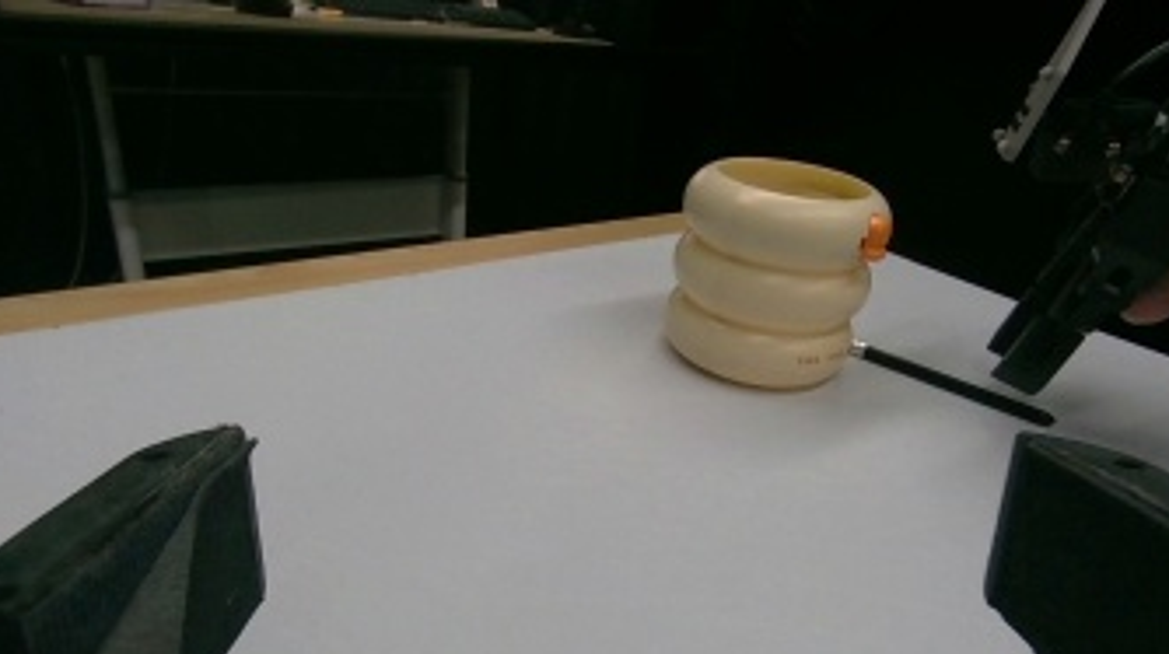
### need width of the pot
around 94 mm

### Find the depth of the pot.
around 360 mm

